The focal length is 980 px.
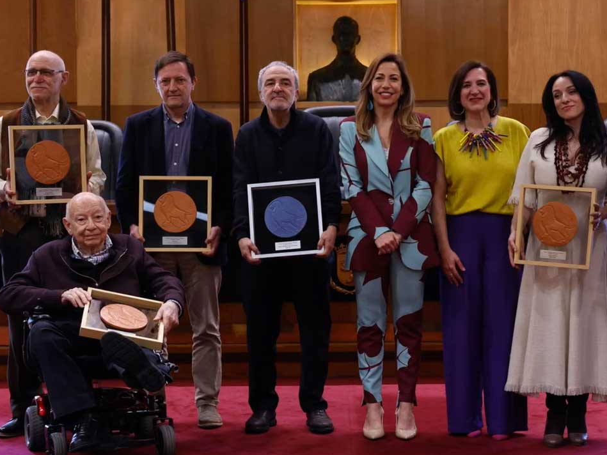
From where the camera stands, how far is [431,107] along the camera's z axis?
683cm

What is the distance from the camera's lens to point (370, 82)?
378 centimetres

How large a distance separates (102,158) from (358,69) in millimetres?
1905

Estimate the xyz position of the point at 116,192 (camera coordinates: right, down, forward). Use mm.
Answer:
(-769, -143, 4115)

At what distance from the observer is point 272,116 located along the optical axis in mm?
3971

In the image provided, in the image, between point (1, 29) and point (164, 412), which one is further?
point (1, 29)

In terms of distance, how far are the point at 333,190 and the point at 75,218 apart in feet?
3.34

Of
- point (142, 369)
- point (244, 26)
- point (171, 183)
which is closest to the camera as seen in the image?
point (142, 369)

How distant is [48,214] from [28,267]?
0.41m

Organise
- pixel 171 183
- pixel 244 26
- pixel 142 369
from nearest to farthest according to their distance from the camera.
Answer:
pixel 142 369, pixel 171 183, pixel 244 26

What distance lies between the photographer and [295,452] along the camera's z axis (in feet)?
11.9

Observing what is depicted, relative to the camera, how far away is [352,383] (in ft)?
16.9

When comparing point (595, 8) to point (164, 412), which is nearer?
point (164, 412)

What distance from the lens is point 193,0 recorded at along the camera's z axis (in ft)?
22.4

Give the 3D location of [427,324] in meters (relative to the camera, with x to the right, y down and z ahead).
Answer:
(0.67, 0.53, 5.28)

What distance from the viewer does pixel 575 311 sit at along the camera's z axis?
3.58m

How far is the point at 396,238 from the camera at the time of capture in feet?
12.1

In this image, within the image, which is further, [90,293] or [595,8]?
[595,8]

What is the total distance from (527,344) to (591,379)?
0.87 ft

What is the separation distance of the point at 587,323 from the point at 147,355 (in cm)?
160

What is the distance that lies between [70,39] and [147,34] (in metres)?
0.52

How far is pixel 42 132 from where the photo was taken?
12.6ft

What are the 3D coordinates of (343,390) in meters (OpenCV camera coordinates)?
(0.20, 0.82, 4.90)
